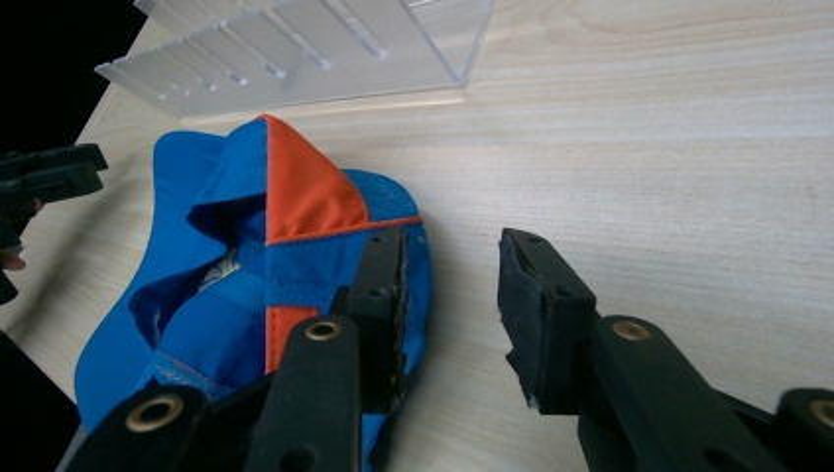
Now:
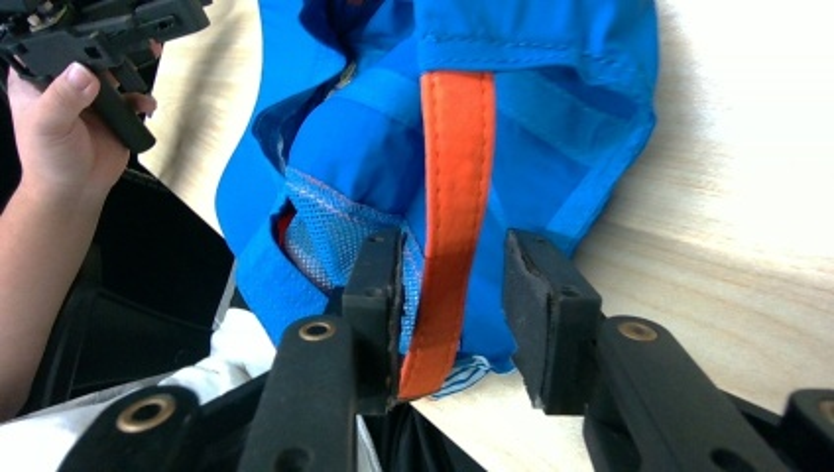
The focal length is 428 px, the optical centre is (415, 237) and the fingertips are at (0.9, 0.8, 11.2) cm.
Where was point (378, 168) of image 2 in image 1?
[240, 354]
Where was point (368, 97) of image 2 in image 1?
[236, 296]
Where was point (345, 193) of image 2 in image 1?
[208, 376]
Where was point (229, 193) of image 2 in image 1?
[92, 362]
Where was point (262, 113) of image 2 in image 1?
[141, 289]
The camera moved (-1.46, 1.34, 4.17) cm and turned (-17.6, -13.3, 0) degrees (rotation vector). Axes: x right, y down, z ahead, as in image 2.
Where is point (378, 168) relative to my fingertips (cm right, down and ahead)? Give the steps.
Same point in image 1: (240, 354)
Lens distortion: small
Corrected for the turn = (240, 354) rotated by (17.6, 13.3, 0) degrees = (352, 216)
Disparity in y = 216 - 168 = 48 px
Pixels from centre = 216 - 237 = -21 px
Depth = (focal length * move down - pixels from centre * move ahead) / disparity = (428 * 1.34 - (-21) * 4.17) / 48 = (573.52 - (-87.57)) / 48 = 661.09 / 48 = 13.8 cm
Right of the camera = (x - centre x) * depth / focal length = (378 - 415) * 13.8 / 428 = -1.2 cm
Down from the camera = (y - centre y) * depth / focal length = (168 - 237) * 13.8 / 428 = -2.2 cm
From the fingertips = (right, down, depth) - fingertips = (-1.2, -2.2, 13.8) - (0.9, 0.8, 11.2) = (-2.1, -3.0, 2.6) cm
Is that point where the fingertips would close? no
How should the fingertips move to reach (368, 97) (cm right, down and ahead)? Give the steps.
Same point in image 1: (236, 296)
Lens distortion: small
Corrected for the turn = (236, 296) rotated by (17.6, 13.3, 0) degrees = (344, 163)
Disparity in y = 163 - 97 = 66 px
Pixels from centre = 163 - 237 = -74 px
Depth = (focal length * move down - pixels from centre * move ahead) / disparity = (428 * 1.34 - (-74) * 4.17) / 66 = (573.52 - (-308.58)) / 66 = 882.1 / 66 = 13.4 cm
Right of the camera = (x - centre x) * depth / focal length = (368 - 415) * 13.4 / 428 = -1.5 cm
Down from the camera = (y - centre y) * depth / focal length = (97 - 237) * 13.4 / 428 = -4.4 cm
From the fingertips = (right, down, depth) - fingertips = (-1.5, -4.4, 13.4) - (0.9, 0.8, 11.2) = (-2.4, -5.2, 2.2) cm
Is that point where the fingertips would close? no
